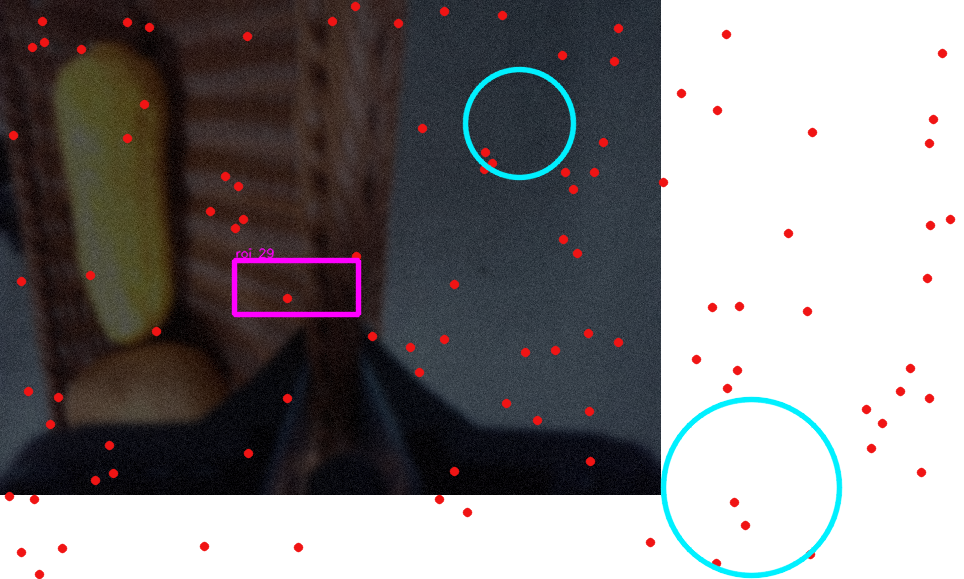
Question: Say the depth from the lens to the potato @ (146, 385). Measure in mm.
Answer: 192 millimeters.

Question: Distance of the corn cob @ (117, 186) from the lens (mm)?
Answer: 194 millimeters.

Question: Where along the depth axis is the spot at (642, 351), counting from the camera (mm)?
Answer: 298 millimeters.

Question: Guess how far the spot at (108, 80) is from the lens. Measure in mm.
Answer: 187 millimeters.

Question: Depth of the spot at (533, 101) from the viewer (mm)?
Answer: 311 millimeters.

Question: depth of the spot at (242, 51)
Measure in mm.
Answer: 181 millimeters.

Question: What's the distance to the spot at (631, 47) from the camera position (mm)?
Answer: 290 millimeters.

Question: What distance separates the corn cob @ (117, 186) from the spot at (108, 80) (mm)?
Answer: 42 millimeters.

